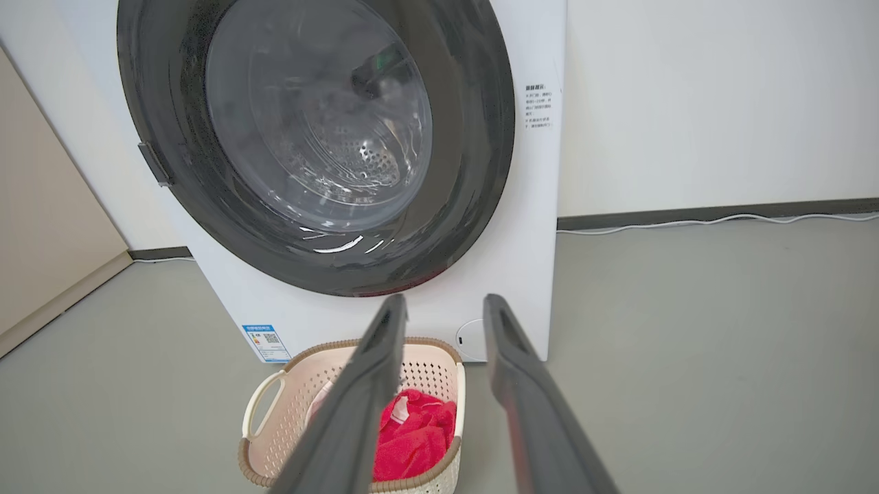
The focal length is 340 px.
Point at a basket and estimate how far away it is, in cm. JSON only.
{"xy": [431, 369], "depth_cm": 59.4}
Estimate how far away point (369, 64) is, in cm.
43.0
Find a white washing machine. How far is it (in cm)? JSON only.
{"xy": [346, 119], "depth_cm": 48.5}
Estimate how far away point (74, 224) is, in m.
1.160
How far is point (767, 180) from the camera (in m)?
0.967
